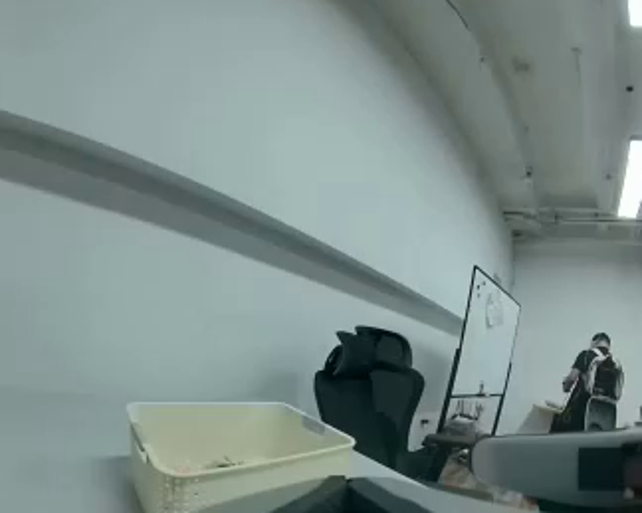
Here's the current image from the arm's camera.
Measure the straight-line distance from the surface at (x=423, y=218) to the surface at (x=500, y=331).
1.17 m
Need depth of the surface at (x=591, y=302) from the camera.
3.10 m
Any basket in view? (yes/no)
yes
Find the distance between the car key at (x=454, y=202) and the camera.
can't see any car key
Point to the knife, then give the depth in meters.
knife not visible
